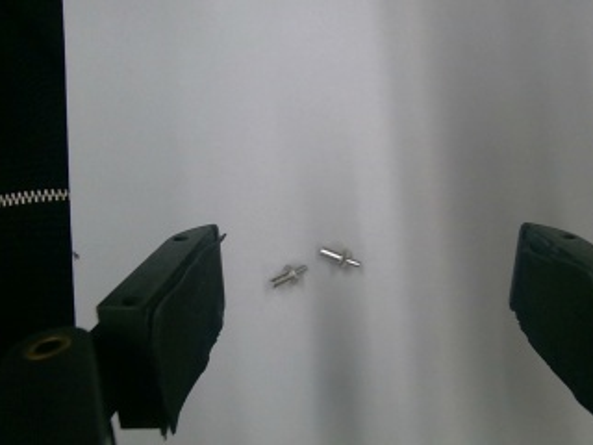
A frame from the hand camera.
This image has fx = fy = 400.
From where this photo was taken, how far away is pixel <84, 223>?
17.8 cm.
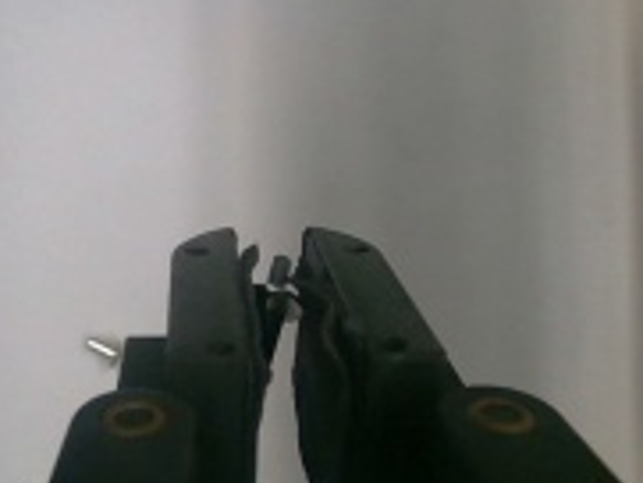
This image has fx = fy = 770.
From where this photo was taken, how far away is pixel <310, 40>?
26.0 cm.
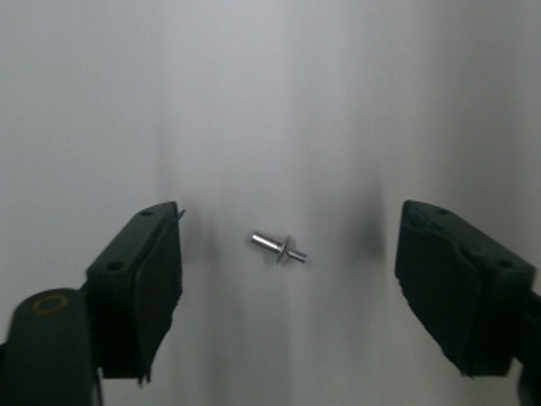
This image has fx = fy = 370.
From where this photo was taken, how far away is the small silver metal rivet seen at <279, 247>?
11.0 cm.
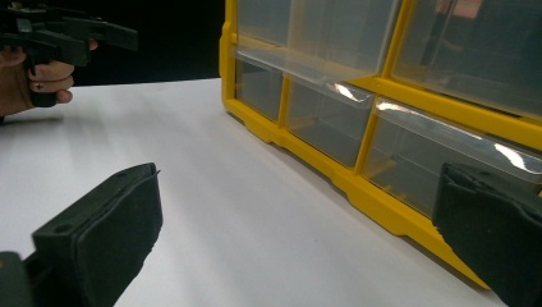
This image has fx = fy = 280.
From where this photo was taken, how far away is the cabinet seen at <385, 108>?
22.2 cm.
